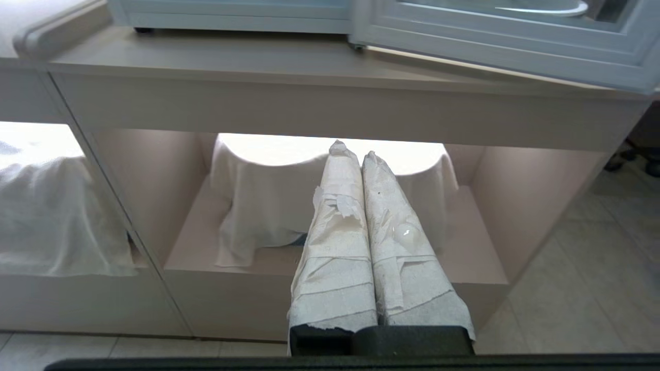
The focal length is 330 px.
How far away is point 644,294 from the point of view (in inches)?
50.21

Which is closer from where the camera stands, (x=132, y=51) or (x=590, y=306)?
(x=132, y=51)

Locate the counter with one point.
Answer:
[319,66]

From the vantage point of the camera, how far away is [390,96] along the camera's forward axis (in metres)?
0.462

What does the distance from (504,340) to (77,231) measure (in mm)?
1287

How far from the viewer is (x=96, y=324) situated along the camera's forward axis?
982mm

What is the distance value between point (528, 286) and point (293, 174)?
108.8 centimetres

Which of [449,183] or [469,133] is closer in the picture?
[469,133]

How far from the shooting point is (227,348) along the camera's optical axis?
1.034 m

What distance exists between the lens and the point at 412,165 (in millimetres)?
697

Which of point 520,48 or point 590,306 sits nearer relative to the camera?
point 520,48

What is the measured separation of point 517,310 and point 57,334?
153.7 centimetres

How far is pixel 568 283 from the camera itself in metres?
1.290

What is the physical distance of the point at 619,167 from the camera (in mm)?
1737

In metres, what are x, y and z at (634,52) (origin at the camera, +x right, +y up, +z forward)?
(0.343, 0.151, 0.378)

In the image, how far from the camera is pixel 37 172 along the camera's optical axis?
733mm

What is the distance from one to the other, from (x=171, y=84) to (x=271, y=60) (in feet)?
0.463

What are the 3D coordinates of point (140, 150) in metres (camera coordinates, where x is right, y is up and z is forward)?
(-0.384, 0.070, 0.666)
